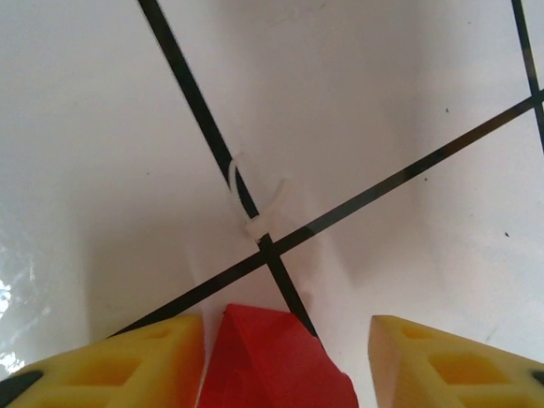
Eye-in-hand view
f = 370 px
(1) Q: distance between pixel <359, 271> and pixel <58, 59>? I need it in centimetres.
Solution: 9.0
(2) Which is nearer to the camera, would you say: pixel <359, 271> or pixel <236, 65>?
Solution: pixel <236, 65>
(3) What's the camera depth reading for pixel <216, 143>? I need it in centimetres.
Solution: 8.7
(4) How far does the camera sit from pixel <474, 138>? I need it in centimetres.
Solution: 11.1
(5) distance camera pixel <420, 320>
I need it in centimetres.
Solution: 11.6
